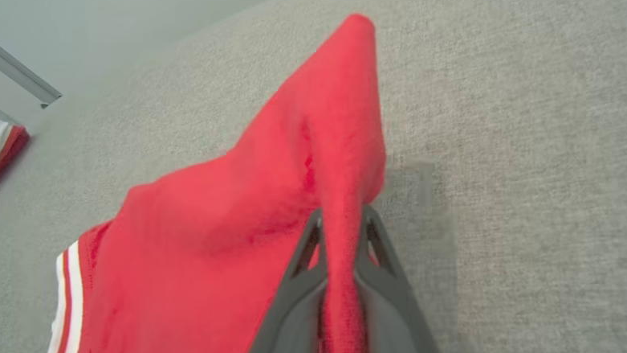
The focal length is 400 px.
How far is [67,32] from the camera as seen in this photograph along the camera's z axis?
0.875m

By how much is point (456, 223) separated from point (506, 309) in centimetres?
3.7

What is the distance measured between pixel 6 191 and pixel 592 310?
52.7cm

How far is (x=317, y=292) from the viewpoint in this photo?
0.251 feet

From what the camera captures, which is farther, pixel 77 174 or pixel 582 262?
pixel 77 174

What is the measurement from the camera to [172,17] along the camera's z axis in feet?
2.602

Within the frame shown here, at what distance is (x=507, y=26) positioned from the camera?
0.651 ft

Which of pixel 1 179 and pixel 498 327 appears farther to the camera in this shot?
pixel 1 179

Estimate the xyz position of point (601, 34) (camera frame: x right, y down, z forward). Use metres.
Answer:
(0.128, -0.063, 0.170)

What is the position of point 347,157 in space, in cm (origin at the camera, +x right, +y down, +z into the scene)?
(0.8, -0.5, 9.7)

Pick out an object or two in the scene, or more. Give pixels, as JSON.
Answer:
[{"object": "cloth", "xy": [201, 300]}]

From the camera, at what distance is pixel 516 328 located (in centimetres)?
12.7

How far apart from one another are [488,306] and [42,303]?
11.41 inches

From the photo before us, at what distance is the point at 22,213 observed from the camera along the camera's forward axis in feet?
1.235

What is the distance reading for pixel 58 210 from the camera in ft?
1.105

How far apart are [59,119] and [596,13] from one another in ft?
1.765

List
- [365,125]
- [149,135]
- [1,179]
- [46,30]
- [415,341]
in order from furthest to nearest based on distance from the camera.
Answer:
[46,30], [1,179], [149,135], [365,125], [415,341]

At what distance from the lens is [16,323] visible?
0.924 feet
